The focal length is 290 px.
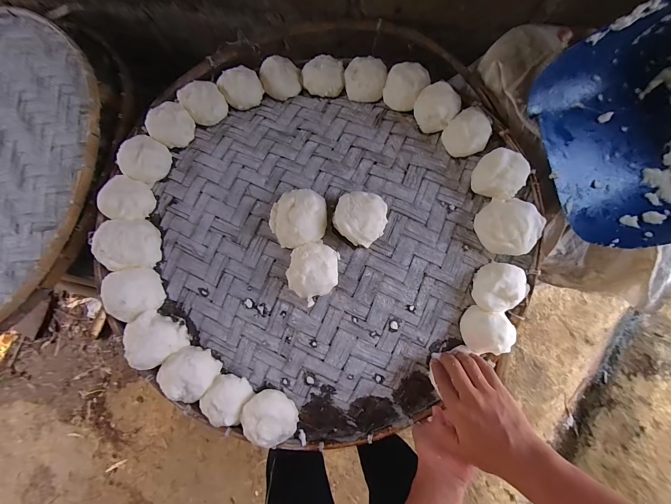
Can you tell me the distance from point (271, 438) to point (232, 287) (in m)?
0.24

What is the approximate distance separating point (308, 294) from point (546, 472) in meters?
0.34

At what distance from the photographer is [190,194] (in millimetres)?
510

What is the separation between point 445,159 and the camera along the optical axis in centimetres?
49.5

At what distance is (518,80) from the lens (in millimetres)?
459

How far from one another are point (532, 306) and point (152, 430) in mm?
1479

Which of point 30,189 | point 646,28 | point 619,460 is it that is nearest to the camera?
point 646,28

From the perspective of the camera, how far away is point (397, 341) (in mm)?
458

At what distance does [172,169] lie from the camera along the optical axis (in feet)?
1.72

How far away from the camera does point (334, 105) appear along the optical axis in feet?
1.86

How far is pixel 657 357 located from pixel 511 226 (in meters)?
1.13

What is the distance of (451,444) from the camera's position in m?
0.37

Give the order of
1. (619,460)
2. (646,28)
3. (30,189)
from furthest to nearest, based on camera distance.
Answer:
(619,460)
(30,189)
(646,28)

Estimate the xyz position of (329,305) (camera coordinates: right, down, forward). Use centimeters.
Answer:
(-1.0, 8.5, 45.9)

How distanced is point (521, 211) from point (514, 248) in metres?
0.06

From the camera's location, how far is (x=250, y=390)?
47.6 cm

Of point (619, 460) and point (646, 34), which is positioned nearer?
point (646, 34)

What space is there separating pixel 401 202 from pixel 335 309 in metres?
0.20

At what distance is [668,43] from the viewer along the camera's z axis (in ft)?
1.41

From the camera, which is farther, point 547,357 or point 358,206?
point 547,357

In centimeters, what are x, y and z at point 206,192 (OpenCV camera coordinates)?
(-22.8, -10.4, 50.9)

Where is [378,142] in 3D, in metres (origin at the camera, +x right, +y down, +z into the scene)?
(0.077, -0.197, 0.520)

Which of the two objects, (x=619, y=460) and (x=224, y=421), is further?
(x=619, y=460)
